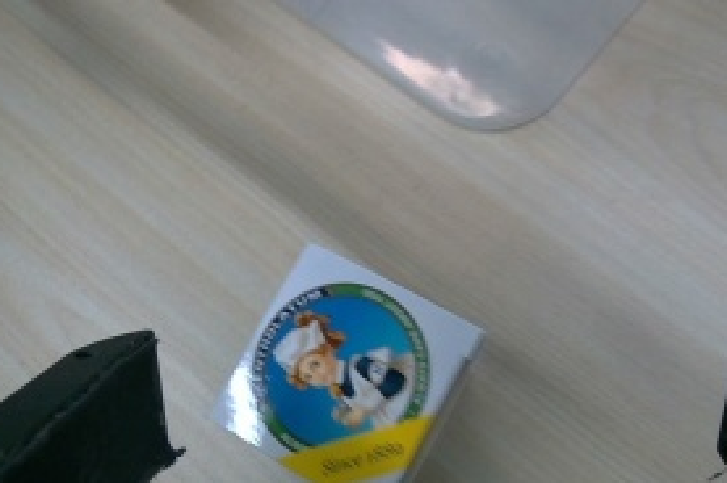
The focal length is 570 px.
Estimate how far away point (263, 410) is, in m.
0.120
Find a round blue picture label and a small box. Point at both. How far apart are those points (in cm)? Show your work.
Round blue picture label: at (342, 358), depth ~ 12.1 cm
Small box: at (339, 395), depth ~ 11.9 cm
Offset across the image ~ 0.8 cm
Depth offset = 12.1 - 11.9 = 0.2 cm
Total distance = sqrt(offset across the image**2 + depth offset**2) = sqrt(0.8**2 + 0.2**2) = 0.8 cm
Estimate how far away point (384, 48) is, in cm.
21.0
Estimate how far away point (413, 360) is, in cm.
12.0
